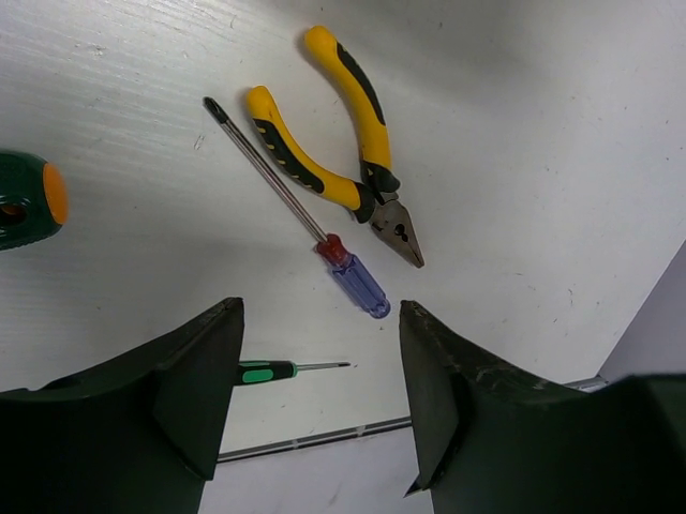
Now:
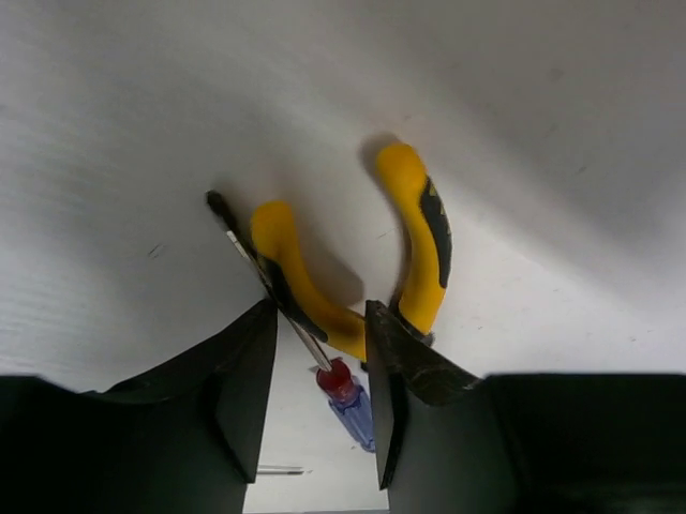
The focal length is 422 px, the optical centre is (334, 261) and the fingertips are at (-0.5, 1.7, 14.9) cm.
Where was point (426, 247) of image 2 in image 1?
[357, 93]
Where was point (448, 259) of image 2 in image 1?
[376, 98]
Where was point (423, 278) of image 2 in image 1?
[366, 120]
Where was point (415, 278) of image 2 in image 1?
[361, 124]
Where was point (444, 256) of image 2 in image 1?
[372, 96]
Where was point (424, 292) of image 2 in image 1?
[372, 132]
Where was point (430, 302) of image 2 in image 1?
[379, 140]
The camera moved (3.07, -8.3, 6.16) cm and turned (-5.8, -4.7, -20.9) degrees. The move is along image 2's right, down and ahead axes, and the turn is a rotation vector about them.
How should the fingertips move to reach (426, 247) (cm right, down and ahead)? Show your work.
Same point in image 1: (357, 93)
Lens distortion: small
With the camera's turn undone = (357, 93) rotated by (5.8, 4.7, 20.9) degrees = (463, 67)
Parallax in y = 67 - 247 = -180 px
Pixels from centre = 67 - 261 = -194 px
Depth = (focal length * move down - pixels from centre * move ahead) / parallax = (422 * (-8.3) - (-194) * 6.16) / (-180) = (-3502.6 - (-1195.04)) / (-180) = -2307.56 / (-180) = 12.8 cm
Right of the camera = (x - centre x) * depth / focal length = (426 - 334) * 12.8 / 422 = 2.8 cm
Down from the camera = (y - centre y) * depth / focal length = (247 - 261) * 12.8 / 422 = -0.4 cm
From the fingertips = (right, down, depth) - fingertips = (2.8, -0.4, 12.8) - (-0.5, 1.7, 14.9) = (3.3, -2.1, -2.1) cm
Would closing now pinch that exact spot? no
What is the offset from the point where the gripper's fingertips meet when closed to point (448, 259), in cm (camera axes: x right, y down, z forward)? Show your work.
Same point in image 1: (376, 98)
Lens distortion: small
With the camera's turn undone = (376, 98) rotated by (5.8, 4.7, 20.9) degrees = (480, 79)
Parallax in y = 79 - 259 = -180 px
Pixels from centre = 79 - 261 = -182 px
Depth = (focal length * move down - pixels from centre * move ahead) / parallax = (422 * (-8.3) - (-182) * 6.16) / (-180) = (-3502.6 - (-1121.12)) / (-180) = -2381.48 / (-180) = 13.2 cm
Right of the camera = (x - centre x) * depth / focal length = (448 - 334) * 13.2 / 422 = 3.6 cm
Down from the camera = (y - centre y) * depth / focal length = (259 - 261) * 13.2 / 422 = -0.1 cm
From the fingertips = (right, down, depth) - fingertips = (3.6, -0.1, 13.2) - (-0.5, 1.7, 14.9) = (4.1, -1.8, -1.7) cm
Would closing now pinch that exact spot? no
